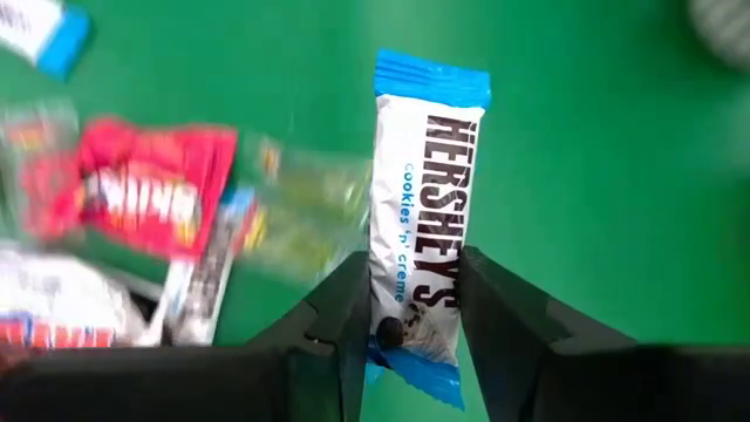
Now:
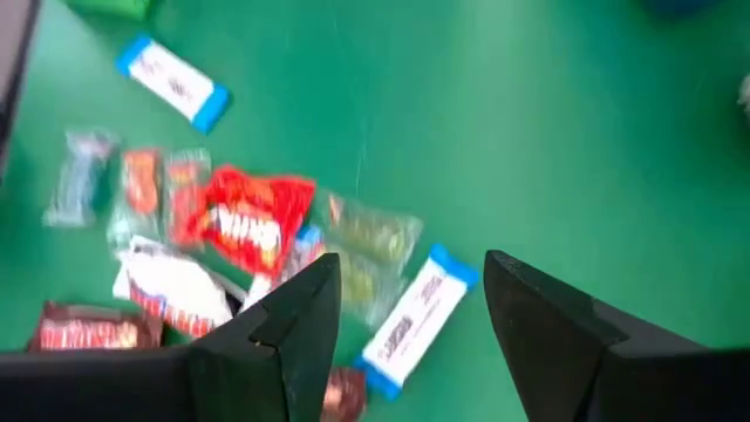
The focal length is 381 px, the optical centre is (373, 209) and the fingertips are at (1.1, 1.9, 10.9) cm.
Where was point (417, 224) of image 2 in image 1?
[373, 167]
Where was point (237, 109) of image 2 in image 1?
[105, 40]
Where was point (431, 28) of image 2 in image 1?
out of view
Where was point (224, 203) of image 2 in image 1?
[107, 170]
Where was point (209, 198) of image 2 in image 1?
[82, 166]
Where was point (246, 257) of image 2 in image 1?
[152, 237]
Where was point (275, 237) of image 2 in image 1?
[192, 205]
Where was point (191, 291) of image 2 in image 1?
[69, 300]
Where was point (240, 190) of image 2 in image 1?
[130, 150]
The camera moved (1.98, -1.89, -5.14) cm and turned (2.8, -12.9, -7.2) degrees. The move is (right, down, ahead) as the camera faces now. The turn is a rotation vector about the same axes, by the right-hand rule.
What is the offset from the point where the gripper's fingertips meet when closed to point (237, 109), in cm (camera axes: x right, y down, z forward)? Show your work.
In image 1: (105, 40)
Lens distortion: small
Without the rotation = (105, 40) rotated by (-2.8, 12.9, 7.2) degrees = (239, 56)
Shift in y = 56 - 109 = -53 px
Pixels from centre = 56 - 209 = -153 px
Depth = (focal length * move down - pixels from centre * move ahead) / shift = (381 * (-1.89) - (-153) * (-5.14)) / (-53) = (-720.09 - 786.42) / (-53) = -1506.51 / (-53) = 28.4 cm
Right of the camera = (x - centre x) * depth / focal length = (237 - 373) * 28.4 / 381 = -10.1 cm
Down from the camera = (y - centre y) * depth / focal length = (109 - 209) * 28.4 / 381 = -7.5 cm
From the fingertips = (right, down, depth) - fingertips = (-10.1, -7.5, 28.4) - (1.1, 1.9, 10.9) = (-11.2, -9.4, 17.5) cm
Would the fingertips close on that exact spot? no
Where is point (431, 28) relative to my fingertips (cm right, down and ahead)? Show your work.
In image 1: out of view, so can't triangulate
Estimated depth ~ 27.4 cm
Right of the camera = (x - centre x) * depth / focal length = (431 - 373) * 27.4 / 381 = 4.2 cm
Down from the camera = (y - centre y) * depth / focal length = (28 - 209) * 27.4 / 381 = -13.0 cm
From the fingertips = (right, down, depth) - fingertips = (4.2, -13.0, 27.4) - (1.1, 1.9, 10.9) = (3.1, -14.9, 16.5) cm
Would the fingertips close on that exact spot? no
